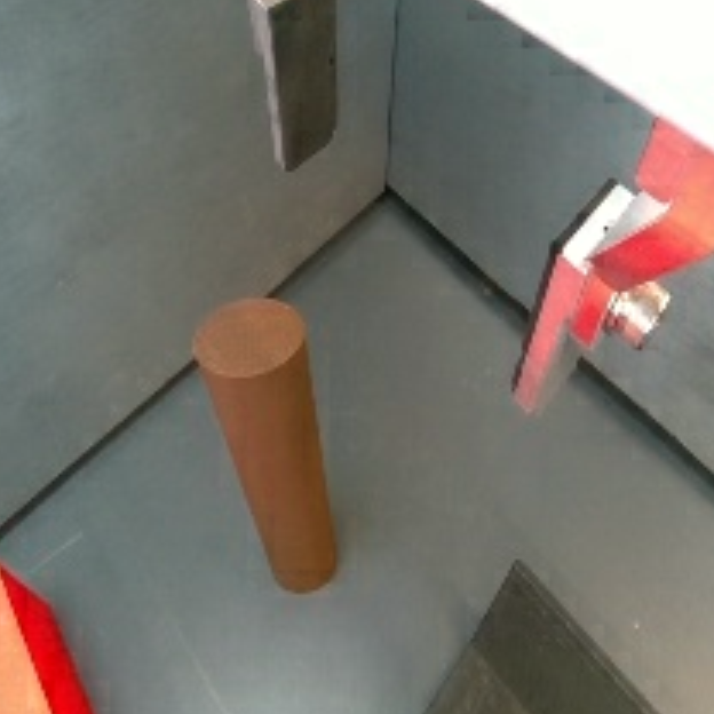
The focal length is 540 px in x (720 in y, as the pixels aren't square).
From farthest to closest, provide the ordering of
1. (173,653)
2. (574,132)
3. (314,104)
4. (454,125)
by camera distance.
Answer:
(454,125)
(574,132)
(173,653)
(314,104)

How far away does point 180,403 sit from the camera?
1.110ft

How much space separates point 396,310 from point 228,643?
187 mm

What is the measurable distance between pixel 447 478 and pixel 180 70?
0.245m

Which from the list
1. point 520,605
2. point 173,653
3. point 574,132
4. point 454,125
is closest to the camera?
point 520,605

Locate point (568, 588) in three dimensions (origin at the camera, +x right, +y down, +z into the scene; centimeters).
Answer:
(11.1, 9.1, 27.8)

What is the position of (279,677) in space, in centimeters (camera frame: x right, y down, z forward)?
(-3.8, 11.8, 26.5)

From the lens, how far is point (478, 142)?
1.220 ft

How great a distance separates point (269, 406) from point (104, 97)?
22.2cm

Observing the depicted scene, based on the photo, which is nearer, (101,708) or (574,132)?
(101,708)

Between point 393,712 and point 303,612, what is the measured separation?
5.8cm

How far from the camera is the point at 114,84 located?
0.313 meters

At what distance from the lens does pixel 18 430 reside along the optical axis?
0.298 m

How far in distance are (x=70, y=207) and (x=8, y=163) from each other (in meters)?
0.033

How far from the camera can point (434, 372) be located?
1.127 ft

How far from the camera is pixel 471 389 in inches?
13.25

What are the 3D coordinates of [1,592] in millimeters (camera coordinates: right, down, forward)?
(-155, 77, 238)

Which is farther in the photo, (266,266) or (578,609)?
(266,266)

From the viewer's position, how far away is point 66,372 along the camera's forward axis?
1.012 feet

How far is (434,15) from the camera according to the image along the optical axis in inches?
15.08

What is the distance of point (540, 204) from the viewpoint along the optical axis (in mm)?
348

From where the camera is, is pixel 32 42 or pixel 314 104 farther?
pixel 32 42

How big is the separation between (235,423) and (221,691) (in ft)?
0.464
